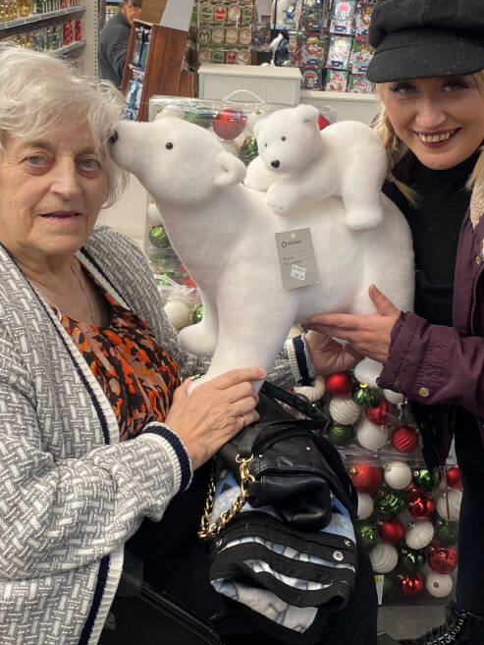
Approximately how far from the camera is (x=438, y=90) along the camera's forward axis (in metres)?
1.19

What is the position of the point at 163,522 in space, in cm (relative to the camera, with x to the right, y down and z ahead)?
(-14, 36, 143)

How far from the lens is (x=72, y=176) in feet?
4.24

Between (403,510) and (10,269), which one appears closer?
(10,269)

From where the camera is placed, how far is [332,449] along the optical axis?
154cm

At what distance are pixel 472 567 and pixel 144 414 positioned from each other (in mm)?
964

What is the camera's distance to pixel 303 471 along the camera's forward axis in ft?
4.23

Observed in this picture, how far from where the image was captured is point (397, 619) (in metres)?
2.25

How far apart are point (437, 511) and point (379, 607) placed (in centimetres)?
35

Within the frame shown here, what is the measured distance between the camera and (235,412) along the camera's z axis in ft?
4.55

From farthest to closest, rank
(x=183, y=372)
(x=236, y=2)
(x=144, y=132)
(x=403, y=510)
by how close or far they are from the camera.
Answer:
(x=236, y=2)
(x=403, y=510)
(x=183, y=372)
(x=144, y=132)

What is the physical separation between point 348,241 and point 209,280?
26cm

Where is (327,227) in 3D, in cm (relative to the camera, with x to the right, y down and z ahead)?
(16, -17, 141)

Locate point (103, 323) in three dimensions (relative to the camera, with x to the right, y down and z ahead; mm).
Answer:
(-265, 1, 1515)

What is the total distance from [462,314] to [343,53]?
168 inches

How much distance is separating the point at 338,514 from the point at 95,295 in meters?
0.62

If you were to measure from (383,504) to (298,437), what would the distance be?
0.82 m

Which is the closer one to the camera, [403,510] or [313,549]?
[313,549]

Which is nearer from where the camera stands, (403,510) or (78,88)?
(78,88)

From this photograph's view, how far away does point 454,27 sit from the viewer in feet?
3.63

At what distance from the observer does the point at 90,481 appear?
3.86 ft

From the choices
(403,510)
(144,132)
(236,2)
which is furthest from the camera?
(236,2)

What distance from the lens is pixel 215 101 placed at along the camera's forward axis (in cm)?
212
